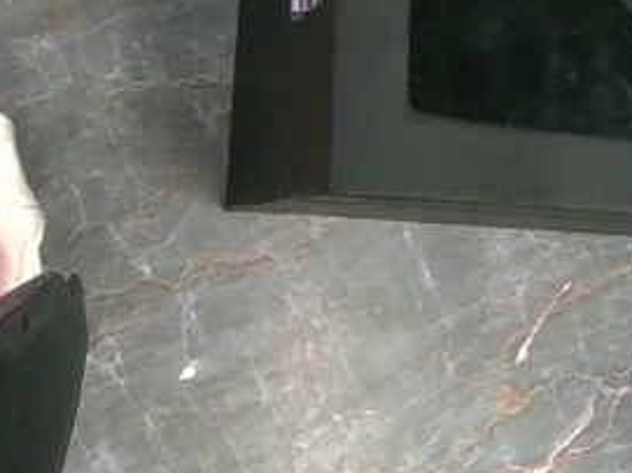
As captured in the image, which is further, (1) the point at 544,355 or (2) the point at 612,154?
(1) the point at 544,355

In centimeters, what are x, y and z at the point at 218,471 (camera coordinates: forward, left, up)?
(30.4, 2.8, -6.9)

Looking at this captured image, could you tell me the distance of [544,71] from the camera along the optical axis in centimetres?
23.5

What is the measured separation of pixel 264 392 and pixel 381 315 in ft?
0.143

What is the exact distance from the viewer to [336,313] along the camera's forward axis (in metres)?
0.316

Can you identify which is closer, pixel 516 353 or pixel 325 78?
pixel 325 78

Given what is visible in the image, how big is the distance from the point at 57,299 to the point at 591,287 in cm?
24.2

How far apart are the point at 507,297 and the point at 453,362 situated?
0.029 meters

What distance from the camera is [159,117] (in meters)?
0.300

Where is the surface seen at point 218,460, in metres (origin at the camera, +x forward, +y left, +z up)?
(0.304, 0.028, -0.066)

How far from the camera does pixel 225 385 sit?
0.305 meters

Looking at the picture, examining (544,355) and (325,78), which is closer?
(325,78)

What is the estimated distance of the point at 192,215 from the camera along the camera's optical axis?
0.993 feet

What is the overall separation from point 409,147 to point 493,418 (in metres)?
0.141

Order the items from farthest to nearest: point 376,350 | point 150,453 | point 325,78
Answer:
point 376,350, point 150,453, point 325,78

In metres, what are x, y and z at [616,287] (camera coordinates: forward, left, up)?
(0.347, -0.105, -0.018)

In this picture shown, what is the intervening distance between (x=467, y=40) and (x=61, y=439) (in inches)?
5.18

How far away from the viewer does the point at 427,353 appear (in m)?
0.325

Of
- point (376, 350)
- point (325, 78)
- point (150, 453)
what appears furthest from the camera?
point (376, 350)

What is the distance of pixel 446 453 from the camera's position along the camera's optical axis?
0.326 m

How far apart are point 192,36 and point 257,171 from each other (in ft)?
0.187

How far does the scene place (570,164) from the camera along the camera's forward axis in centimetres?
23.3

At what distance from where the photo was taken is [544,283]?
33.8 cm
